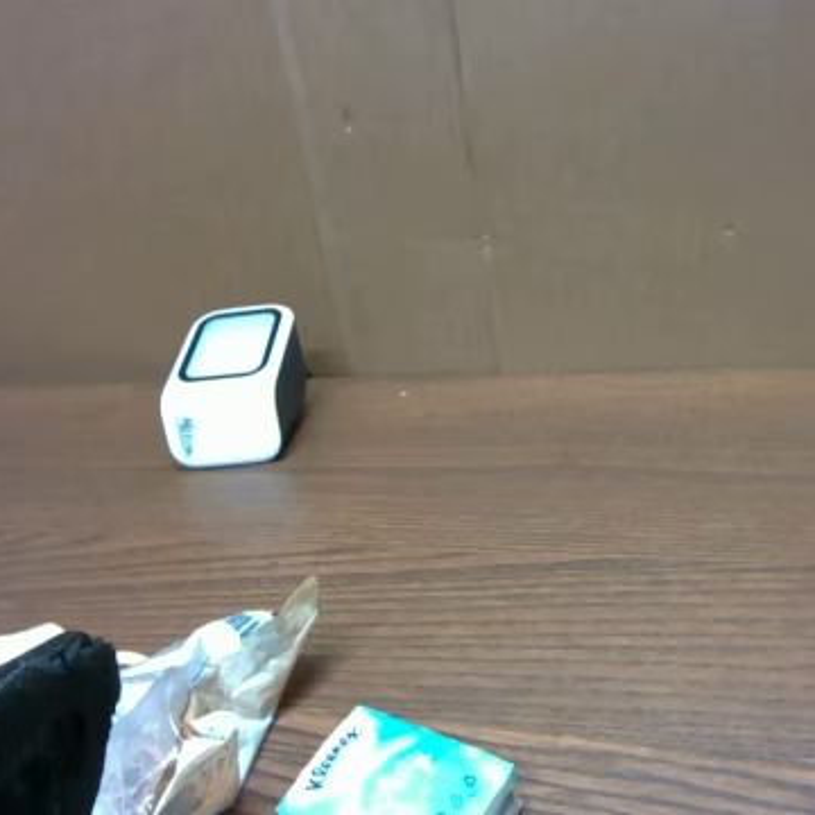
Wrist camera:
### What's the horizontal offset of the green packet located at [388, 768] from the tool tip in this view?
Left: 3.7 cm.

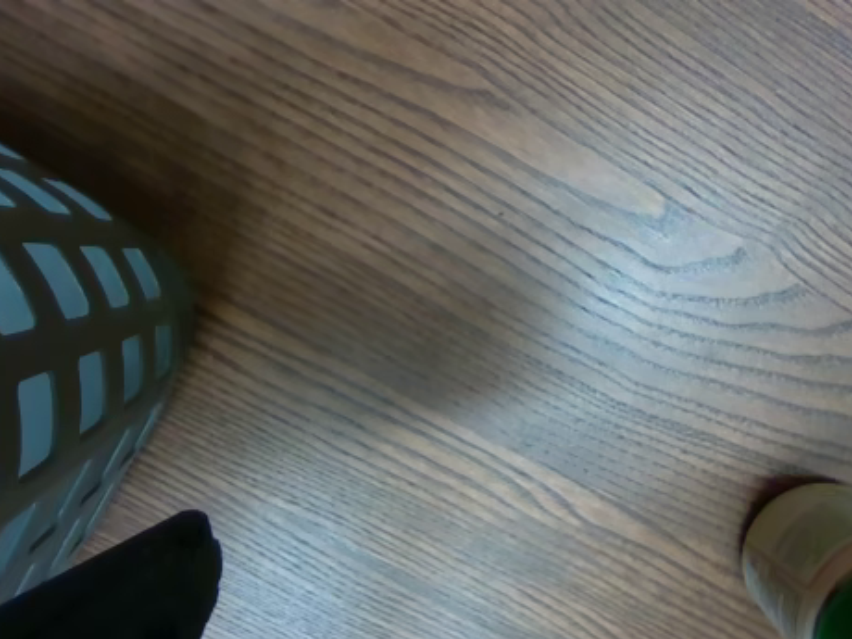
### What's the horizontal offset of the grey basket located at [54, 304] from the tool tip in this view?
Left: 10.0 cm.

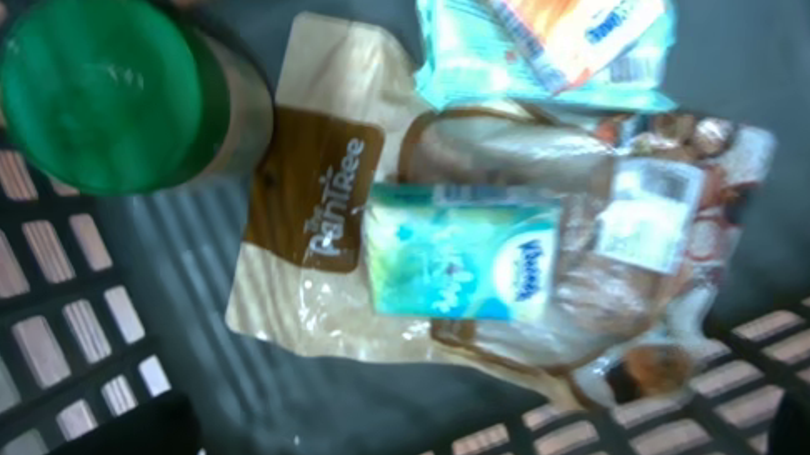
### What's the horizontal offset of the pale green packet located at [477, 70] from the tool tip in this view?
Right: 1.0 cm.

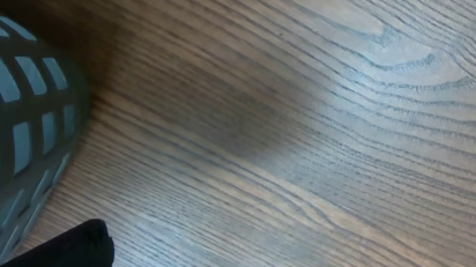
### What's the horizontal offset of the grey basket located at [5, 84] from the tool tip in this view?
Left: 10.6 cm.

